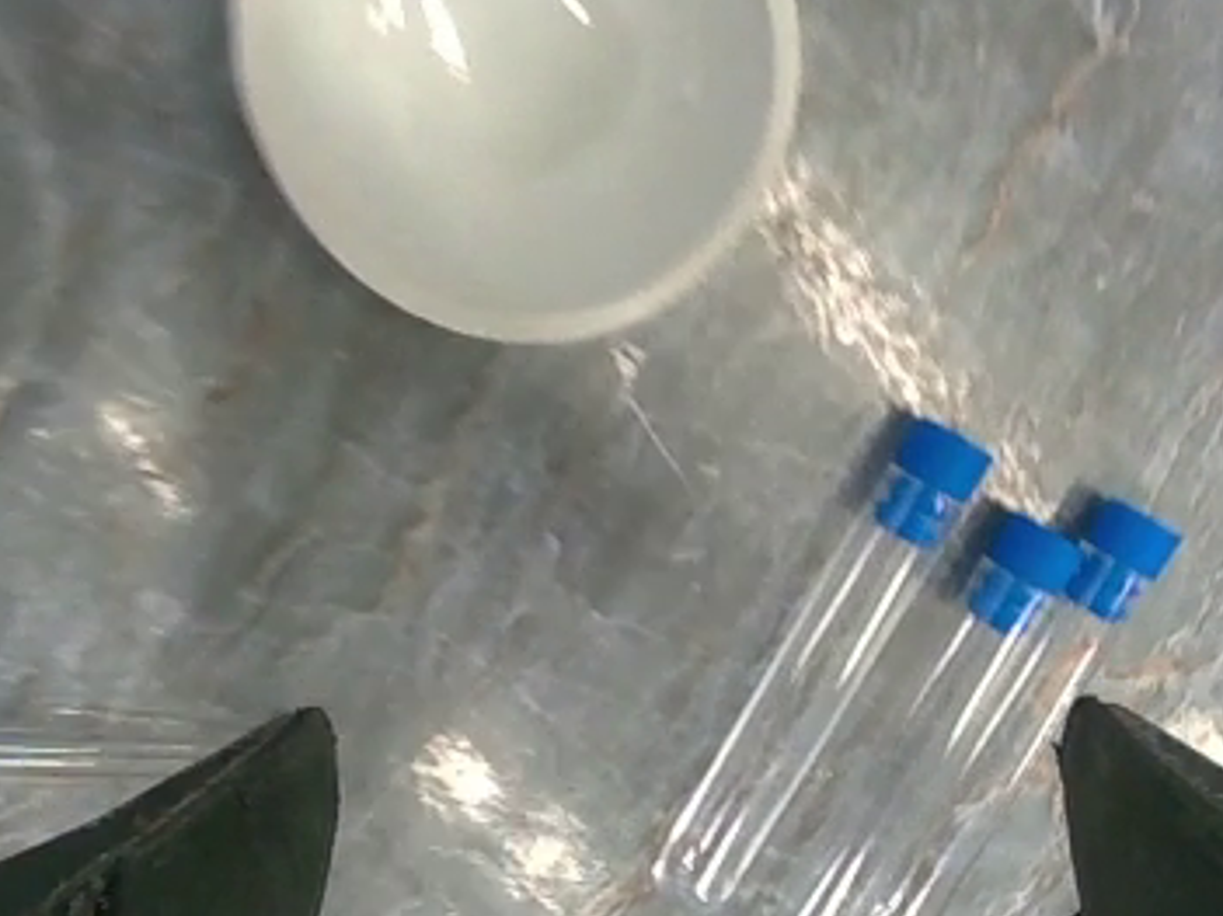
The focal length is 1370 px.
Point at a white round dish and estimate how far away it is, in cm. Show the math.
Position in the image: (520, 36)
Opposite edges: (235, 45), (796, 45)
Size in the image = 796 - 235 = 561 px
Actual size ≈ 6.5 cm
Distance = focal length · actual size / size in the image = 1370 · 6.5 / 561 = 15.9 cm
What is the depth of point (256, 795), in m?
0.124
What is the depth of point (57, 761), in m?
0.192
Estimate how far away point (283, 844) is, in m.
0.132
